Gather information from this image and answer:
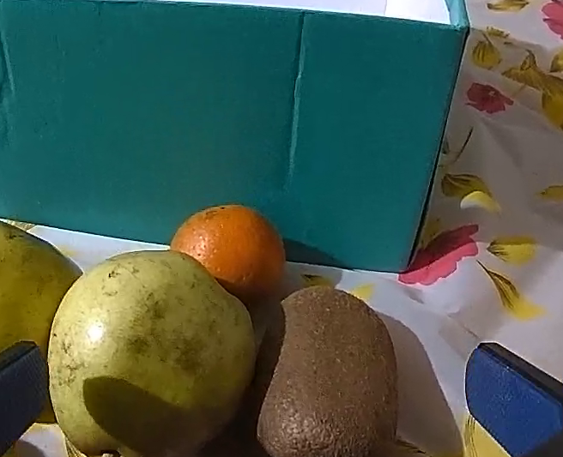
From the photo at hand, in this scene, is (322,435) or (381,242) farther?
(381,242)

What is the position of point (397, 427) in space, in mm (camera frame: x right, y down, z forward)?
(38, 65, 201)

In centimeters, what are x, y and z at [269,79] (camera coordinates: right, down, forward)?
(-0.4, -4.8, 20.4)

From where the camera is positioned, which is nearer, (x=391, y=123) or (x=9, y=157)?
(x=391, y=123)

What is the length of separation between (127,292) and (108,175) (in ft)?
0.271

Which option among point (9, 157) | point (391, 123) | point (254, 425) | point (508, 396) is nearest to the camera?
point (508, 396)

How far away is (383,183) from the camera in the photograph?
0.229 meters

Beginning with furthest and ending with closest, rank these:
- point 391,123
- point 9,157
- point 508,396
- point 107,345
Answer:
point 9,157
point 391,123
point 107,345
point 508,396

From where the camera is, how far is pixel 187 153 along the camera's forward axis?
226mm

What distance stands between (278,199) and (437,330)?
0.075 metres

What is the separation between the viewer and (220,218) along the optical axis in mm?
220

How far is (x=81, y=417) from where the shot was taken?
0.160m

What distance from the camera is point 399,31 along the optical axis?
0.626 ft

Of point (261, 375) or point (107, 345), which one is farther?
point (261, 375)

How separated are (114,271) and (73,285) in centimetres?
1.7

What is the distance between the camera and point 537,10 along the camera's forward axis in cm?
49.8

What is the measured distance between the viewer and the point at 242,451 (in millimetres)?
194

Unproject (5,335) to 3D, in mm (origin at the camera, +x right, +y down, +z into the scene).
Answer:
(-80, 32, 173)

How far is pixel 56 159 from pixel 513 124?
0.251 meters

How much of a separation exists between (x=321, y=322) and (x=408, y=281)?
7.1cm

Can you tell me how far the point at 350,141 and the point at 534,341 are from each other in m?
0.109

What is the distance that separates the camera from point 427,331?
220 mm

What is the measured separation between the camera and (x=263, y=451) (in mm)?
177
